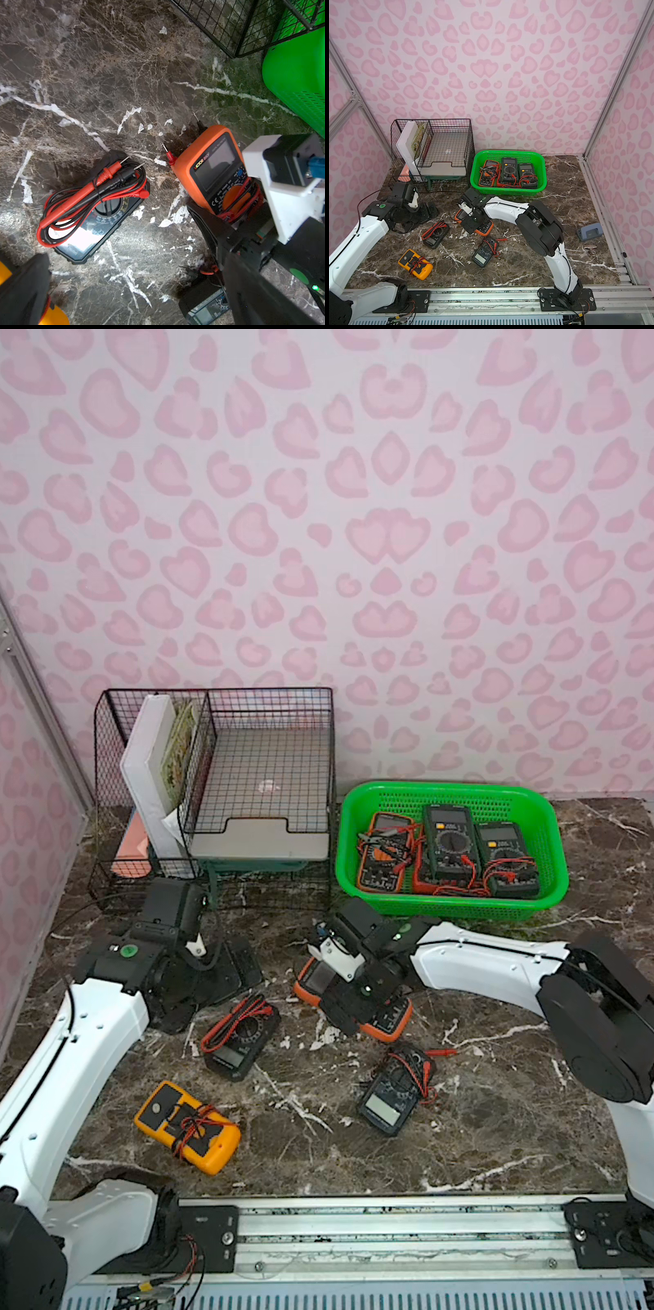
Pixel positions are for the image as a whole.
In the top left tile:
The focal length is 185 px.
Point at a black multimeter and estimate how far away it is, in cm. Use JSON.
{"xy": [92, 205], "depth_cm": 17.8}
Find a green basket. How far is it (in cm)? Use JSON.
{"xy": [307, 88], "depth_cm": 22.8}
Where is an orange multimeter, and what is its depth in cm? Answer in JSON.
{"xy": [213, 171], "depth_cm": 22.3}
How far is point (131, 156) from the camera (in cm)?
23.3
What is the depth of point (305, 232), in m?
0.18
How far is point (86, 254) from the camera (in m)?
0.20
